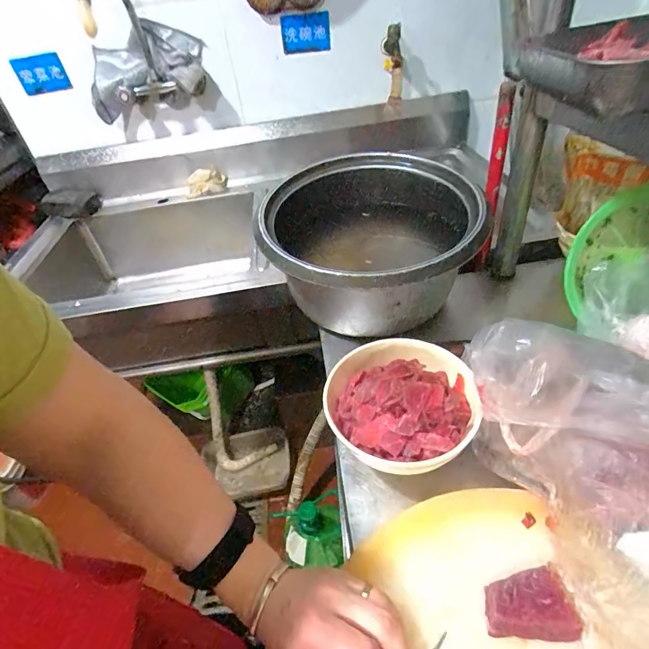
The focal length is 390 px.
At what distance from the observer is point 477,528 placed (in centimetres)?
36.0

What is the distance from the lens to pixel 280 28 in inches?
37.24

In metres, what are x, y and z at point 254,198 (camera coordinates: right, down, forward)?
(-0.191, -0.342, 1.071)

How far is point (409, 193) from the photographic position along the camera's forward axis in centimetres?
67.1

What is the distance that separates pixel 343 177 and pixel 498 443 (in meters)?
0.513

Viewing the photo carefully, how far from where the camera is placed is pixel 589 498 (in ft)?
1.001

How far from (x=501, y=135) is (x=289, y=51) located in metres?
0.657

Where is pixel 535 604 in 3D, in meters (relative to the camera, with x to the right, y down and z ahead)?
(0.160, 0.212, 0.298)

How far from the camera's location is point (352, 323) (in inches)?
22.31

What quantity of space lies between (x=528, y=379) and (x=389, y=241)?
18.67 inches

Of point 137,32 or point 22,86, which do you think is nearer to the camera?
point 137,32

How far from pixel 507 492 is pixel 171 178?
107.7 centimetres

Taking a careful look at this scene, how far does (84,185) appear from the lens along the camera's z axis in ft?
3.552

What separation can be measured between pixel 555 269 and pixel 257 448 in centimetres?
103.9

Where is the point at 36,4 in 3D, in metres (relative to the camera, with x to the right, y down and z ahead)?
(-0.635, -0.706, 0.871)

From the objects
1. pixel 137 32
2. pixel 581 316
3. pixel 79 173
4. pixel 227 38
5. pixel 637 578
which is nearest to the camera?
pixel 637 578

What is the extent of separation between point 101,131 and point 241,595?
1.138 meters

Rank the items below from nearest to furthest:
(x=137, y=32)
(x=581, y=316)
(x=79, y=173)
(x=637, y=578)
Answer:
(x=637, y=578) < (x=581, y=316) < (x=137, y=32) < (x=79, y=173)

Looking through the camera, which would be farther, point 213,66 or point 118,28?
point 213,66

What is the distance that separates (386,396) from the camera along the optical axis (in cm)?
39.1

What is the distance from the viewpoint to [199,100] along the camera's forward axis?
1019 millimetres

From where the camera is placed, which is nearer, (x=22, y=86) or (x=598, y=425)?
(x=598, y=425)

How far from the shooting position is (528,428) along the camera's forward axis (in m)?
0.349
